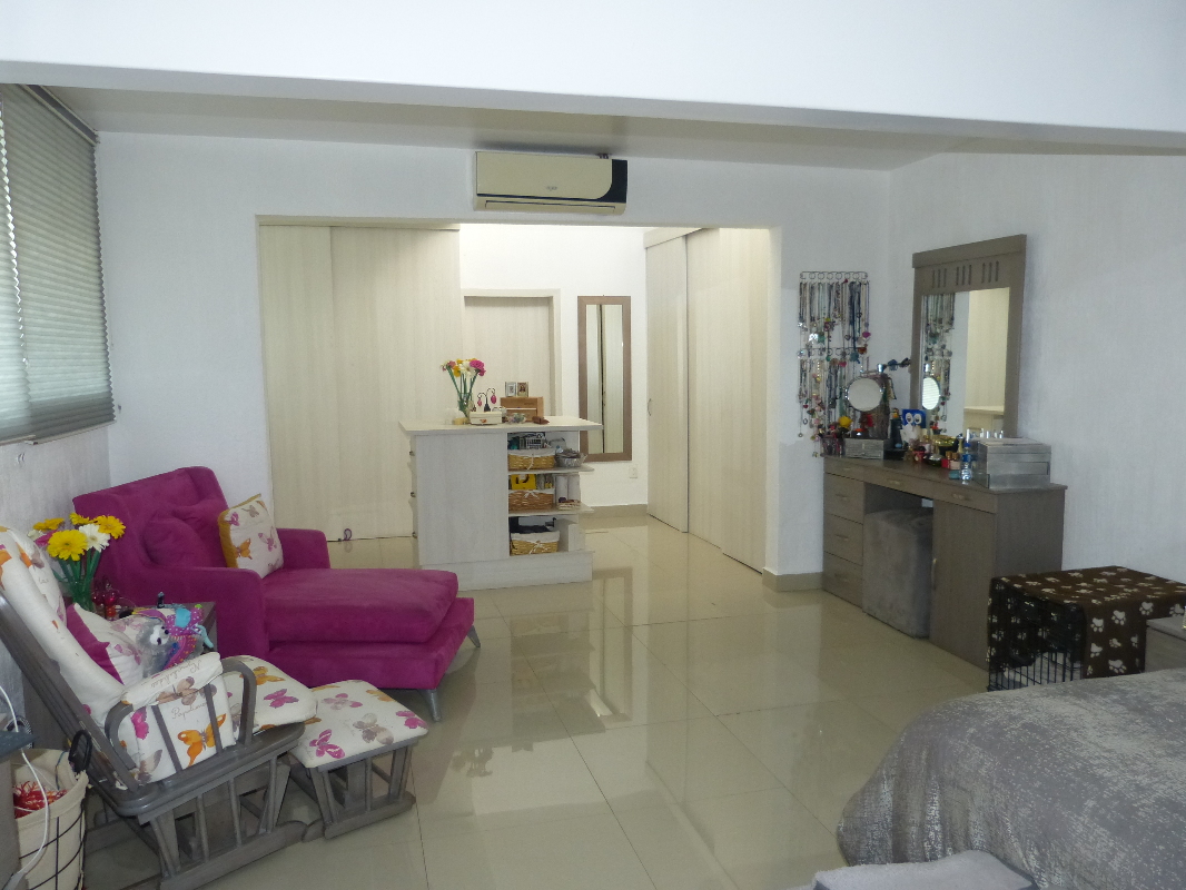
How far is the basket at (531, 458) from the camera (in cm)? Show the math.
Edge pixels: (507, 460), (554, 458)
Real size ≈ 30.8 cm
Size in pixels = √((554 − 507)² + (460 − 458)²) = 47 px
Focal length ≈ 860 px
Distance from the camera = focal length × real size / size in pixels = 860 × 30.8 / 47 = 563.6 cm
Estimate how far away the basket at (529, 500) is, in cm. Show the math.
Edge pixels: (508, 501), (554, 499)
Real size ≈ 30.4 cm
Size in pixels = √((554 − 508)² + (501 − 499)²) = 46 px
Distance from the camera = focal length × real size / size in pixels = 860 × 30.4 / 46 = 568.3 cm
